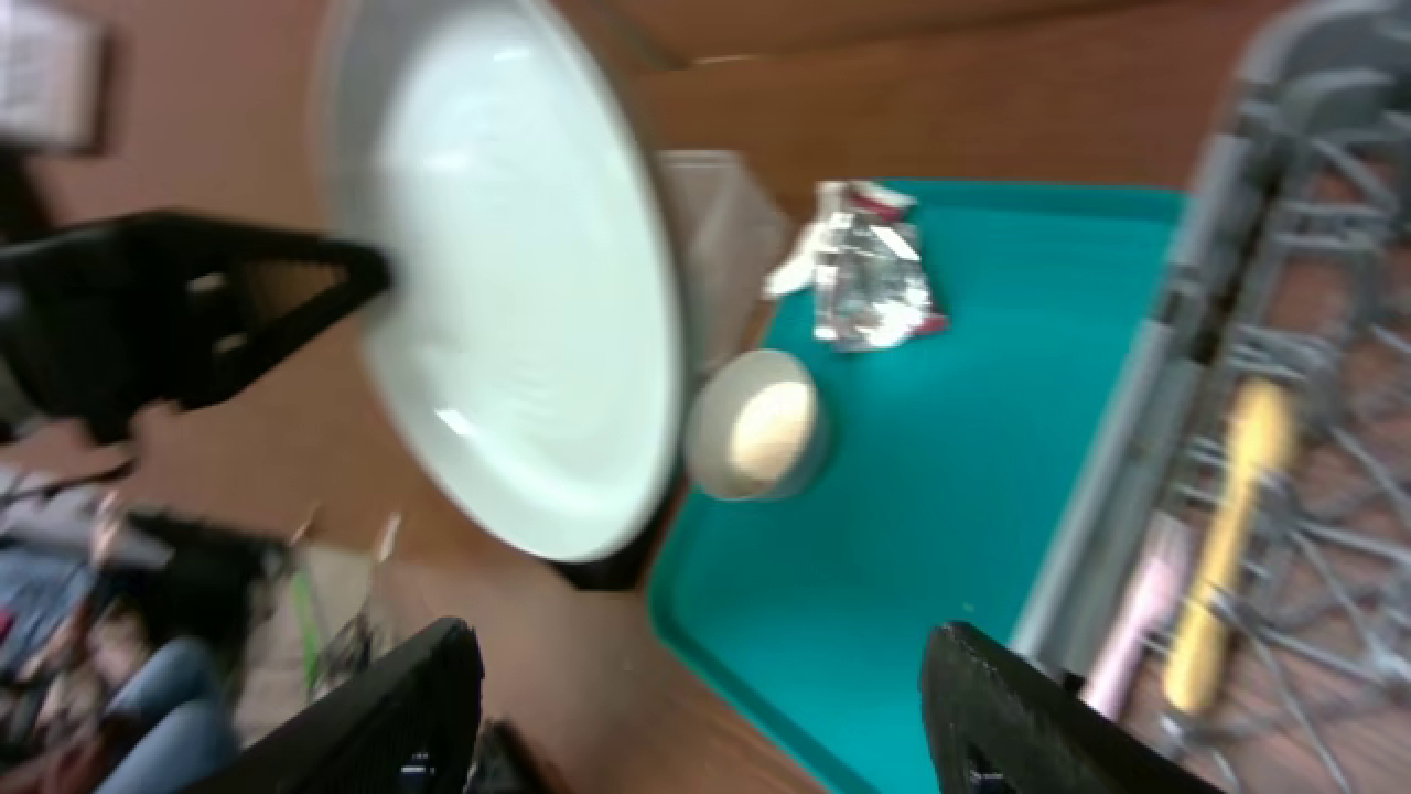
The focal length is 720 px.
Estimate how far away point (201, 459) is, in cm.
89.5
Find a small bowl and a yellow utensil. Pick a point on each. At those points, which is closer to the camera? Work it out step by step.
Small bowl: pixel (757, 428), depth ≈ 58.0 cm
Yellow utensil: pixel (1262, 433), depth ≈ 32.8 cm
Compare the depths: 32.8 < 58.0
Closer to the camera: yellow utensil
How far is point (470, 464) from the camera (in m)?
0.270
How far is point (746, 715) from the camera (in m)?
0.492
